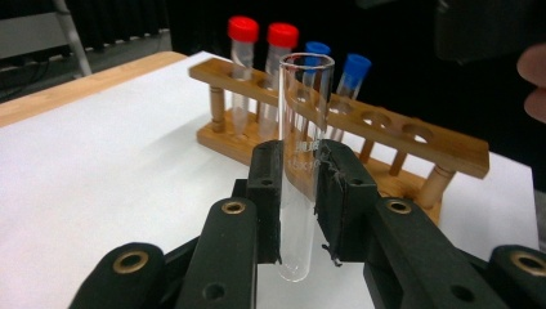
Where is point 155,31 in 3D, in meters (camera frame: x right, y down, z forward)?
(-0.954, -1.001, 2.251)

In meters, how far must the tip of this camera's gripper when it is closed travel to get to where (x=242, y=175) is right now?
0.16

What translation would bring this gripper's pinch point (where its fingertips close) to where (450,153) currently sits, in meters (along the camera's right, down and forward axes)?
(0.104, -0.008, 0.065)

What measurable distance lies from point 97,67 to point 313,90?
7.002ft

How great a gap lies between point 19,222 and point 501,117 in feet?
2.82

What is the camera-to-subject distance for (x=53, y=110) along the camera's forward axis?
33.3 cm

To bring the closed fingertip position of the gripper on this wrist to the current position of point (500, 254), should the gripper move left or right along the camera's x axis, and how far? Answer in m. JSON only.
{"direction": "right", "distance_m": 0.037}

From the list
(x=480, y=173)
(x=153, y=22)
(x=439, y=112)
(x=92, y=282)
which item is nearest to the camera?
(x=92, y=282)

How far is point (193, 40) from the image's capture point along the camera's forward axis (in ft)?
4.43

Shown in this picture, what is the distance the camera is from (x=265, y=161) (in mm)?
84

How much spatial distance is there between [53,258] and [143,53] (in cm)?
212.5

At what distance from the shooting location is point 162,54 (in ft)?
1.74

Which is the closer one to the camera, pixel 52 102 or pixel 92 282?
pixel 92 282

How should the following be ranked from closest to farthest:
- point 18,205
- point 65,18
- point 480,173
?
point 480,173 < point 18,205 < point 65,18

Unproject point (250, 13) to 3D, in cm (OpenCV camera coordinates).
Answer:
(-8.7, -54.4, 107.0)

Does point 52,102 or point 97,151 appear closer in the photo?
point 97,151

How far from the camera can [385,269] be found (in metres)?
0.07

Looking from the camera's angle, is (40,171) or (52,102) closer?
(40,171)

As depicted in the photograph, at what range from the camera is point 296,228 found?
0.09 meters

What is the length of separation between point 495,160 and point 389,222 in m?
0.34

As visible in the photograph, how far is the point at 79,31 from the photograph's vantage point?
5.944 ft

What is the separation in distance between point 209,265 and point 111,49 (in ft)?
7.89

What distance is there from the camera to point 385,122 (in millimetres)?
209

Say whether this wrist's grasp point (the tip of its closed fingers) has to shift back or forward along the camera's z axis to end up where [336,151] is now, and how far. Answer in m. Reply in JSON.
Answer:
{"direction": "back", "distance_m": 0.027}

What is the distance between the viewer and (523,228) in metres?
0.25

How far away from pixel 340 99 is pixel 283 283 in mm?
141

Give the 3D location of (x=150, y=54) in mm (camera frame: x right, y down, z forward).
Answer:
(-882, -721, 1997)
